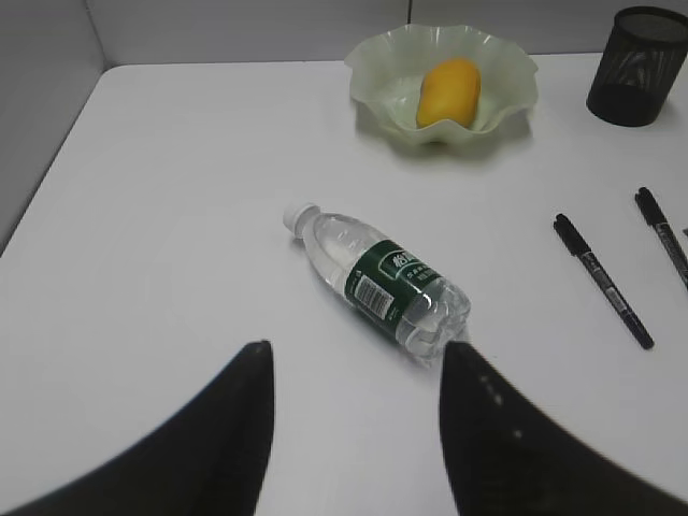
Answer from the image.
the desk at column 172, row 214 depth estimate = 0.502 m
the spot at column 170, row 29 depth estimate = 0.663 m
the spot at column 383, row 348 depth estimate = 0.401 m
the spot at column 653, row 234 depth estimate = 0.477 m
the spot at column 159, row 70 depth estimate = 0.685 m
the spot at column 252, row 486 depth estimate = 0.100 m
